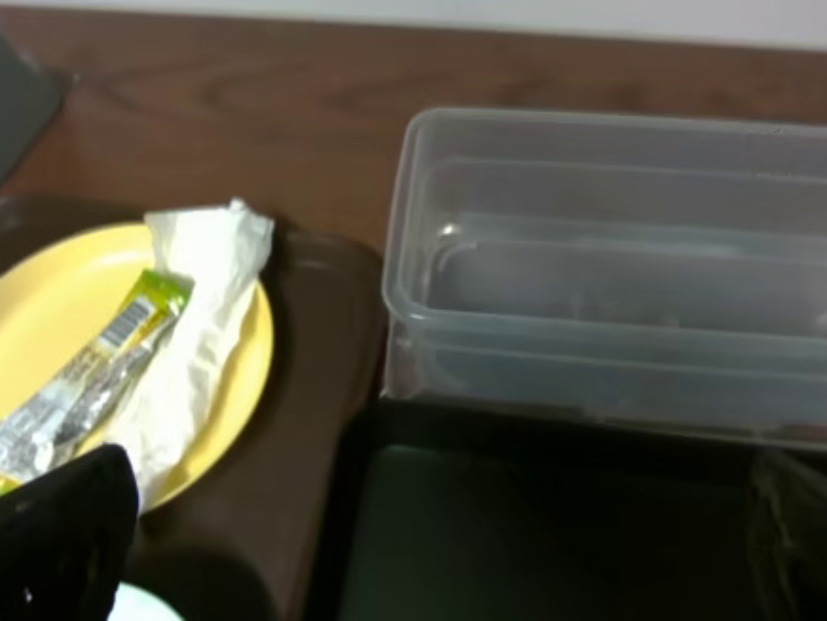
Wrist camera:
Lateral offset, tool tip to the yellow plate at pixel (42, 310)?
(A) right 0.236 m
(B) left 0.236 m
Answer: (B) left 0.236 m
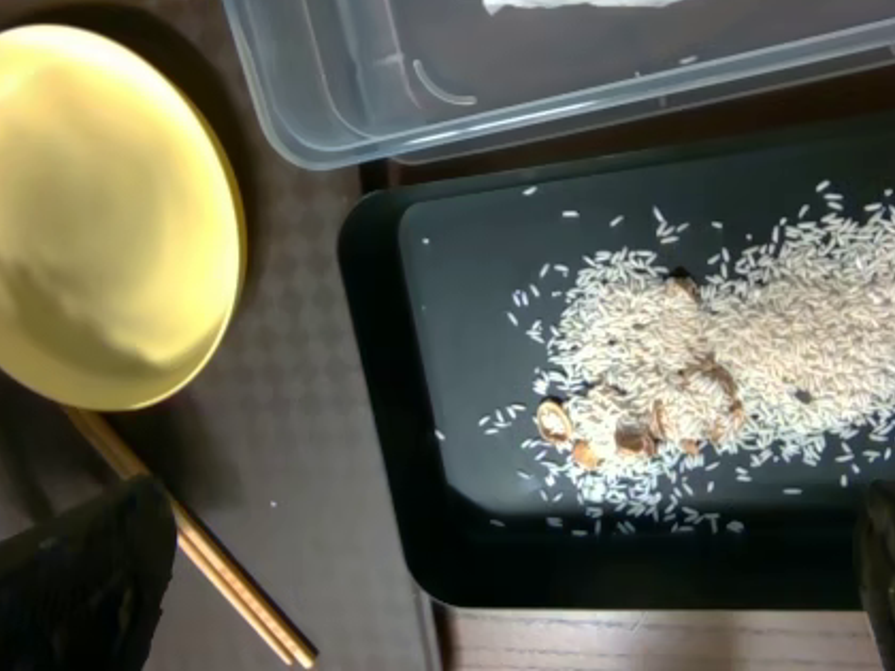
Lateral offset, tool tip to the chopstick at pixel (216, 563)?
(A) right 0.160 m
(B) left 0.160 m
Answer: (B) left 0.160 m
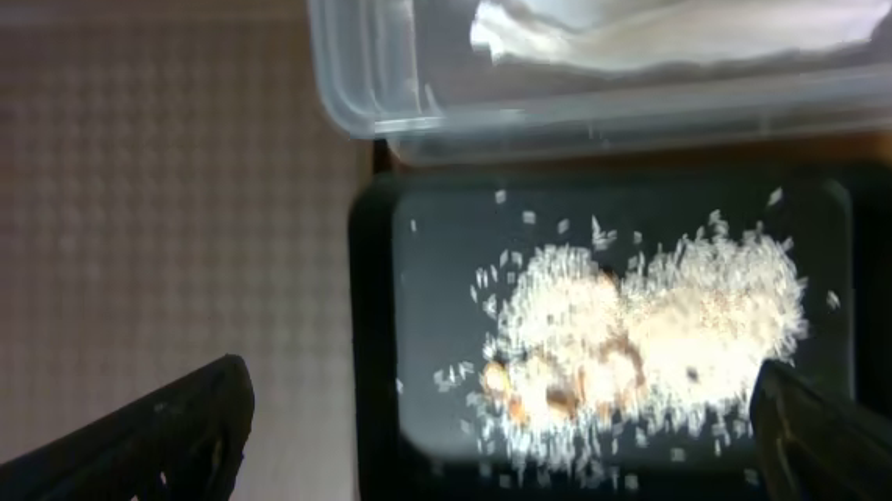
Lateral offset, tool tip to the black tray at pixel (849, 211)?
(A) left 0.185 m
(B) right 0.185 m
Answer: (B) right 0.185 m
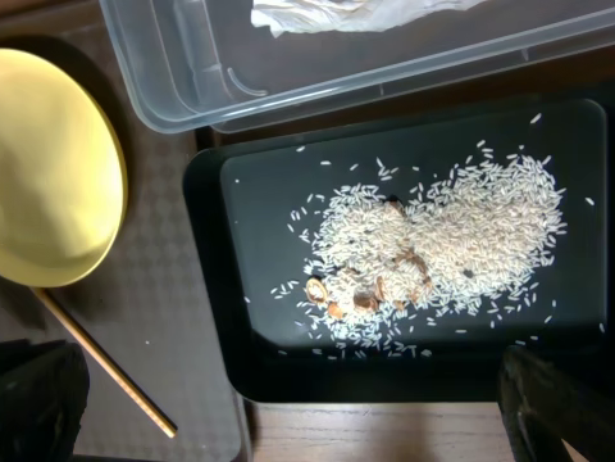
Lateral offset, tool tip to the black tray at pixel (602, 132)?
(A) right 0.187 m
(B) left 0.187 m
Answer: (A) right 0.187 m
